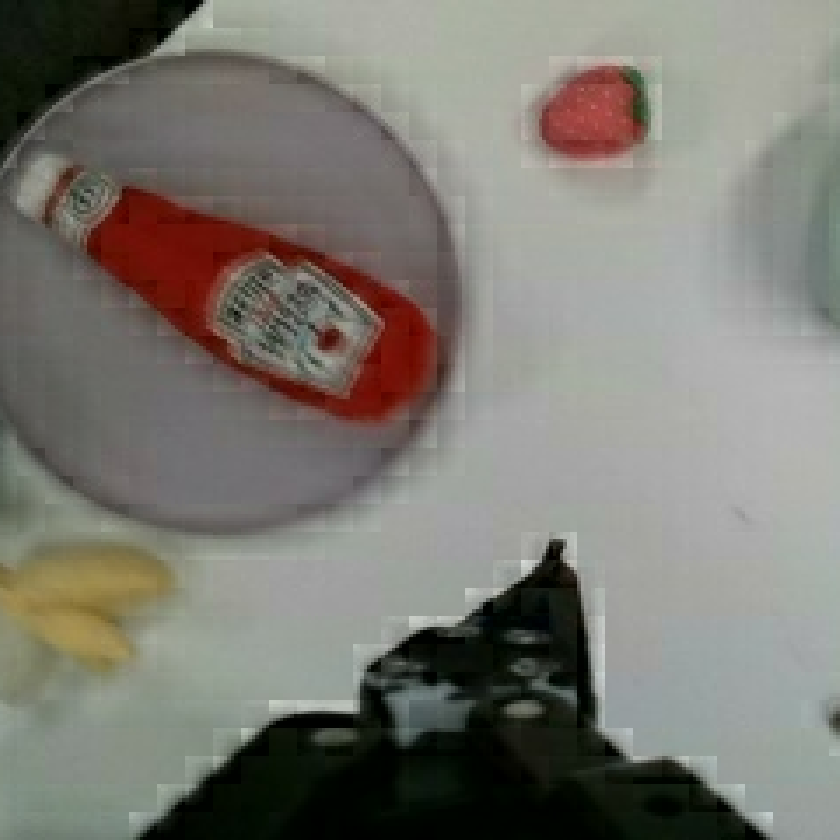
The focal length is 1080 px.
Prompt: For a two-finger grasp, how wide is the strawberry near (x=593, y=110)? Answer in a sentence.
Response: A gripper closing on the strawberry near (x=593, y=110) needs an opening of about 0.053 m.

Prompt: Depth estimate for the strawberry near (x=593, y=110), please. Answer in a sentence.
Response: The strawberry near (x=593, y=110) sits 0.603 m from the camera.

